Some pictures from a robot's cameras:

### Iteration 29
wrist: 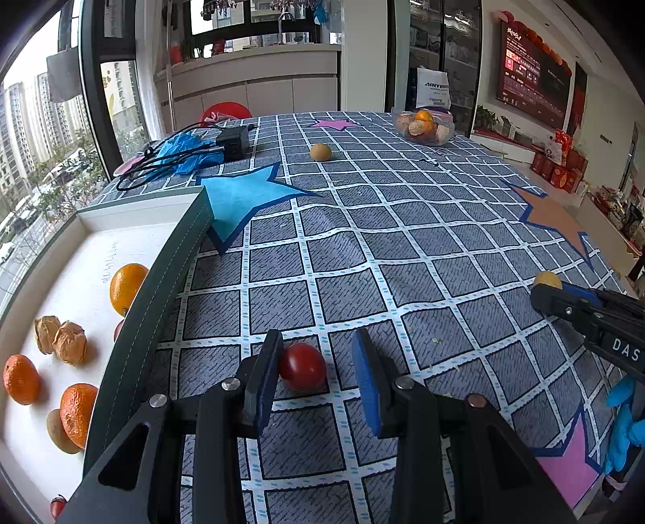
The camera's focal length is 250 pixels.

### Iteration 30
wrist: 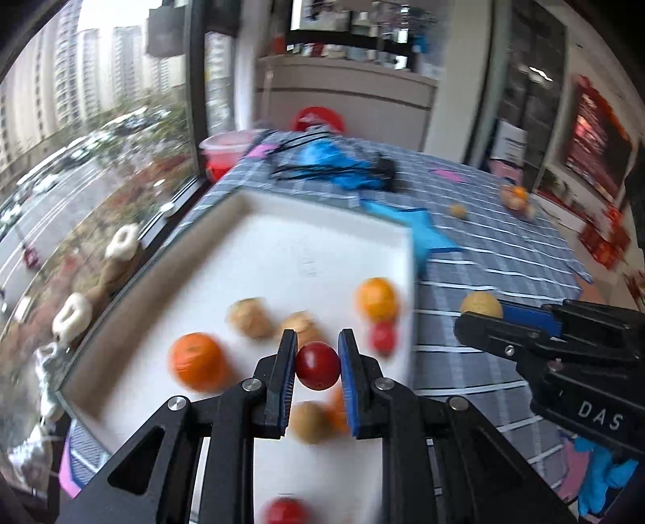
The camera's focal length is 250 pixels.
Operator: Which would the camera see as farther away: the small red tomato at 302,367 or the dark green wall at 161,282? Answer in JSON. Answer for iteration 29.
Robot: {"answer": "dark green wall"}
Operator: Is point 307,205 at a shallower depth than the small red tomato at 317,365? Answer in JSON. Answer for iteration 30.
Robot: {"answer": false}
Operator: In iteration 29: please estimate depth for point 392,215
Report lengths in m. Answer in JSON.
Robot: {"answer_m": 0.208}
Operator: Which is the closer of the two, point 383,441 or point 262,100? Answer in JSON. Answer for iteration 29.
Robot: {"answer": "point 383,441"}
